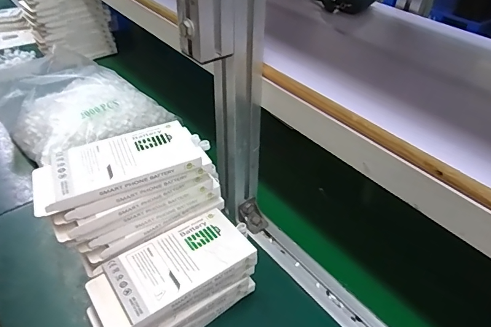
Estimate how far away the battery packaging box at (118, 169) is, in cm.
38.3
